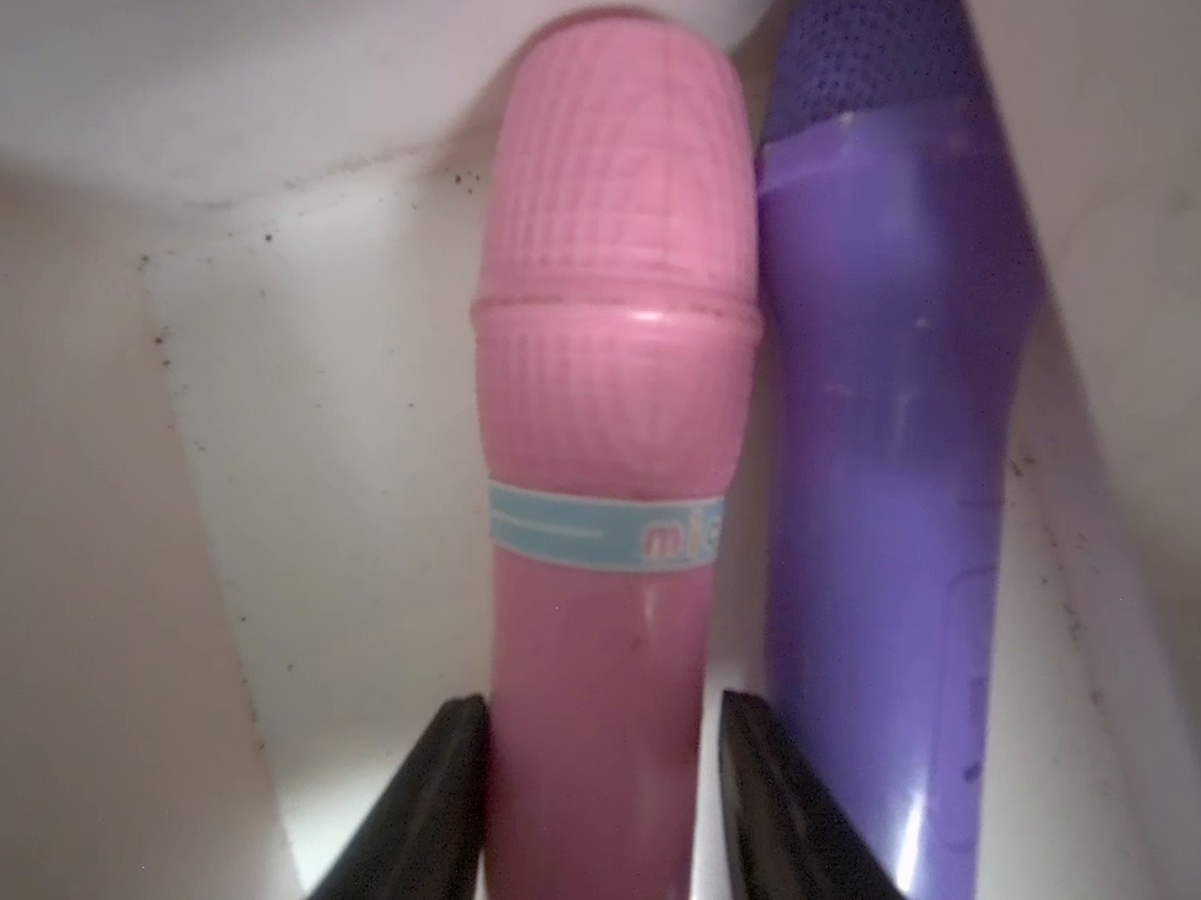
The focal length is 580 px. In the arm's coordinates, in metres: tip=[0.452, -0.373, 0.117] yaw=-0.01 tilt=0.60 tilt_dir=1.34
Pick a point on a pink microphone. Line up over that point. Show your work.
Pink microphone: pixel (613, 329)
Where the gripper would land: (597, 726)
Error right in the picture: about -0.002 m
Error up in the picture: about 0.055 m
Picture right, in the arm's axes = (cos(yaw), sin(yaw)) = (cos(-0.01), sin(-0.01)) = (1.000, -0.010)
Picture up, in the arm's axes = (-sin(yaw), cos(yaw)) = (0.010, 1.000)
Move = error right * picture right + error up * picture up = -0.002 * (1.000, -0.010) + 0.055 * (0.010, 1.000) = (-0.001, 0.055) m
Goal = tip + move = (0.452, -0.373) + (-0.001, 0.055) = (0.451, -0.318) m
Length of the move = sqrt((-0.001)^2 + 0.055^2) = 0.055 m
Lined up before moving (within 0.02 m)? 0.055 >= 0.02, so no
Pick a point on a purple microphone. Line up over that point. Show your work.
Purple microphone: pixel (894, 417)
Where the gripper would land: (597, 726)
Error right in the picture: about 0.036 m
Error up in the picture: about 0.044 m
Picture right, in the arm's axes = (cos(yaw), sin(yaw)) = (cos(-0.01), sin(-0.01)) = (1.000, -0.010)
Picture up, in the arm's axes = (-sin(yaw), cos(yaw)) = (0.010, 1.000)
Move = error right * picture right + error up * picture up = 0.036 * (1.000, -0.010) + 0.044 * (0.010, 1.000) = (0.036, 0.044) m
Goal = tip + move = (0.452, -0.373) + (0.036, 0.044) = (0.488, -0.329) m
Length of the move = sqrt(0.036^2 + 0.044^2) = 0.057 m
Lined up before moving (within 0.02 m)? 0.057 >= 0.02, so no
